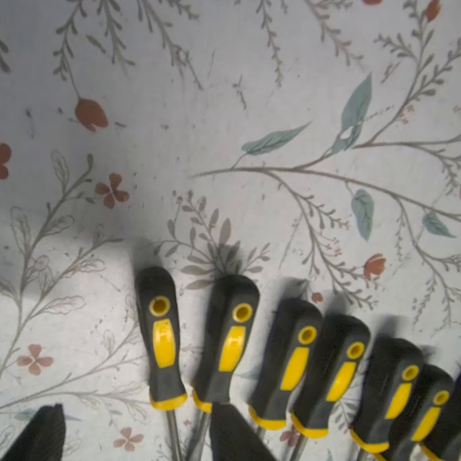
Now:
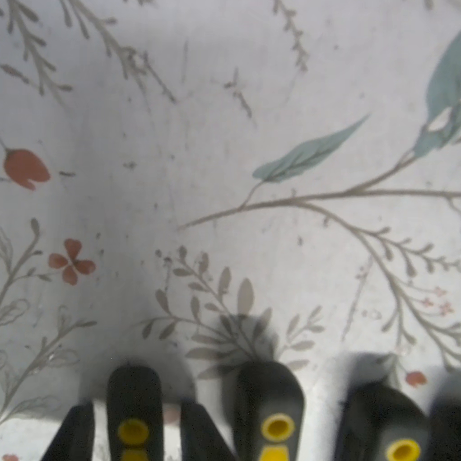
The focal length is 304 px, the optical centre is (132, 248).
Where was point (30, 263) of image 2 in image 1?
[80, 188]
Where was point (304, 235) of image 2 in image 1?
[266, 193]
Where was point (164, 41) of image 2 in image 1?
[200, 46]
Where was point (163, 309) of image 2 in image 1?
[171, 235]
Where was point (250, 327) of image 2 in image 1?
[225, 253]
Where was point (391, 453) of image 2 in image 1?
[301, 335]
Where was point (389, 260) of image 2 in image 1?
[311, 216]
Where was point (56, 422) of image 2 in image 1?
[79, 318]
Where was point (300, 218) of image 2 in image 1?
[265, 182]
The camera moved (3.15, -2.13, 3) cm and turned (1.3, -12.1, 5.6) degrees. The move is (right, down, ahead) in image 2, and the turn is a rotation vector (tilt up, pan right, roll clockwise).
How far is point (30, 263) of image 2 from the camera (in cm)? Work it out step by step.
In image 1: (80, 188)
Lens distortion: small
Corrected for the turn = (80, 188) rotated by (-1.3, 12.1, -5.6) degrees = (140, 198)
Shift in x = 140 − 30 = 110 px
Pixels from centre = 140 − 132 = 8 px
Depth = (focal length × move right − pixels from centre × move ahead) ÷ shift = (304 × 3.15 − 8 × 3) ÷ 110 = (957.6 − 24) ÷ 110 = 933.6 ÷ 110 = 8.5 cm
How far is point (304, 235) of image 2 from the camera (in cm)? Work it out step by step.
In image 1: (266, 193)
Lens distortion: small
Corrected for the turn = (266, 193) rotated by (-1.3, 12.1, -5.6) degrees = (344, 176)
Shift in y = 176 − 235 = -59 px
Pixels from centre = 176 − 248 = -72 px
Depth = (focal length × move down − pixels from centre × move ahead) ÷ shift = (304 × (-2.13) − (-72) × 3) ÷ (-59) = (-647.52 − (-216)) ÷ (-59) = -431.52 ÷ (-59) = 7.3 cm
